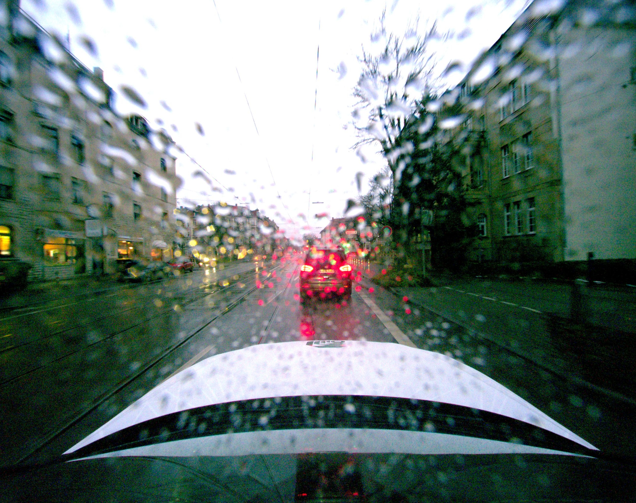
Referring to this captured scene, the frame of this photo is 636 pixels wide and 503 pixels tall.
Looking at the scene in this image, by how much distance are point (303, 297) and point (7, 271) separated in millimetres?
15355

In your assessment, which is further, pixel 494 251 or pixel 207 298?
pixel 494 251

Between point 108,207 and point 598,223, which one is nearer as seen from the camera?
point 598,223

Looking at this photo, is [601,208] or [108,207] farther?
[108,207]

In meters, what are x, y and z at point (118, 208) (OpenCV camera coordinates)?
(-19.85, -3.98, 23.20)

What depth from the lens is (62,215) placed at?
1679 centimetres

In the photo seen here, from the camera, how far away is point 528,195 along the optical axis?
14.9m

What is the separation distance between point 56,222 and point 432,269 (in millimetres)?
26299

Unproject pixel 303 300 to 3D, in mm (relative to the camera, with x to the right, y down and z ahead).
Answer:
(-586, 1587, 7513)

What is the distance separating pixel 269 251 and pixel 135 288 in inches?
1072

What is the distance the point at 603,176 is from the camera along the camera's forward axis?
532 inches

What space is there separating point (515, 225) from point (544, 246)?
8.36 feet

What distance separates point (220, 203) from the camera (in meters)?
52.9

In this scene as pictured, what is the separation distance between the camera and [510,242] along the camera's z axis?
1447 centimetres

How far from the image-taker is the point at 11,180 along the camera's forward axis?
14.9m

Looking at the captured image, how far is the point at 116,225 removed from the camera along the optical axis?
22759 mm

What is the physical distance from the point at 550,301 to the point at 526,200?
478 inches

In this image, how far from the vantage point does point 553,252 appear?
532 inches

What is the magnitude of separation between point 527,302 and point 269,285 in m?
39.5

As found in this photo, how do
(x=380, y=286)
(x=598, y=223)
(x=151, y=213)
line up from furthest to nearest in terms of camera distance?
(x=151, y=213)
(x=598, y=223)
(x=380, y=286)

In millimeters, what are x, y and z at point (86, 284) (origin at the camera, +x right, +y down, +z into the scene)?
(-14939, 2123, 15102)

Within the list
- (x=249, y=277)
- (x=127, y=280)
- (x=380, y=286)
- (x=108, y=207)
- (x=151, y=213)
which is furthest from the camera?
(x=249, y=277)

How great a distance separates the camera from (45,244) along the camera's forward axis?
1624cm
